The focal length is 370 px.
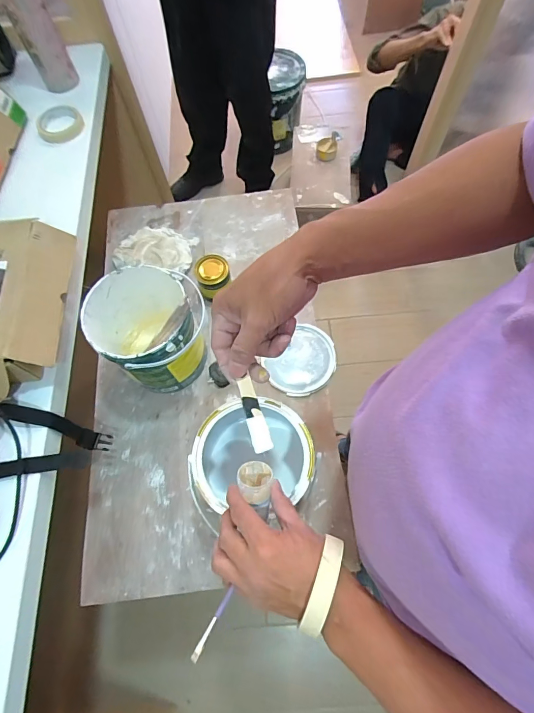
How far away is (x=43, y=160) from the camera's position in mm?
805

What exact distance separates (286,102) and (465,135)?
768 millimetres

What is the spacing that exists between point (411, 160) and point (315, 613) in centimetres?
177.0

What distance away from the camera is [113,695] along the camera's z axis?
1.166 meters

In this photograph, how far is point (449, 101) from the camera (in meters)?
1.324

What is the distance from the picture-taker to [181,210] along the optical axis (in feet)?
3.092

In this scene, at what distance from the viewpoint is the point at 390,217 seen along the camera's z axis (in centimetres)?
33.6

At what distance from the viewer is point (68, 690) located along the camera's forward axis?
1.103 metres

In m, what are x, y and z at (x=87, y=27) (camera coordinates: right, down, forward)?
(-0.434, -0.794, 0.900)

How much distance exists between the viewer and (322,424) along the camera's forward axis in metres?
0.725

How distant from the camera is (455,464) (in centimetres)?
22.0

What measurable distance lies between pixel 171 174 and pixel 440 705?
196.8 cm

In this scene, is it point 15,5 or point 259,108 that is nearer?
point 15,5

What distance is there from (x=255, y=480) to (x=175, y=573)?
1.060 feet

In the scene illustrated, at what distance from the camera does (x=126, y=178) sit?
1.267m

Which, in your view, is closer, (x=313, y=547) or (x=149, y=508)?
(x=313, y=547)

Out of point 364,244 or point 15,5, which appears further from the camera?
point 15,5

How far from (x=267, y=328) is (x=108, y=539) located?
54.9 cm

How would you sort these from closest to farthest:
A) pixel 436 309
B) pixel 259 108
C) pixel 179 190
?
pixel 259 108, pixel 436 309, pixel 179 190

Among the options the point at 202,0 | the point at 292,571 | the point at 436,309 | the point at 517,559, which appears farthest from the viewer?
the point at 436,309

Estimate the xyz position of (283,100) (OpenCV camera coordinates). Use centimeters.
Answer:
(7.0, -112.0, 162.8)

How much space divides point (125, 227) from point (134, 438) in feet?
1.758

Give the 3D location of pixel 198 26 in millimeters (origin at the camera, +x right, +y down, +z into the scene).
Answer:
(-208, -1001, 1131)
